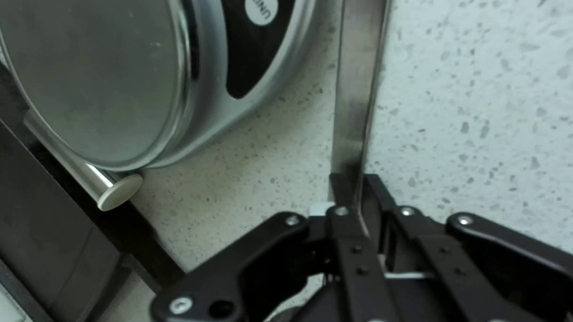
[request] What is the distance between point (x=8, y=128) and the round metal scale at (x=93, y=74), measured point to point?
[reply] Approximately 12.1 cm
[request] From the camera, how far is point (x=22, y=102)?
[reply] Approximately 25.5 cm
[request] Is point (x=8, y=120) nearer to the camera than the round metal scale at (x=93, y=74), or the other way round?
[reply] The round metal scale at (x=93, y=74)
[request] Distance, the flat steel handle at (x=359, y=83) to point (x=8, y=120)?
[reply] Approximately 24.6 cm
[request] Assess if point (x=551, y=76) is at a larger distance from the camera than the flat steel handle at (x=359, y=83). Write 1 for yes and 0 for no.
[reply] 0
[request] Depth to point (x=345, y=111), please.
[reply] Approximately 16.2 cm
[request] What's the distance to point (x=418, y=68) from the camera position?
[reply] Approximately 14.3 cm
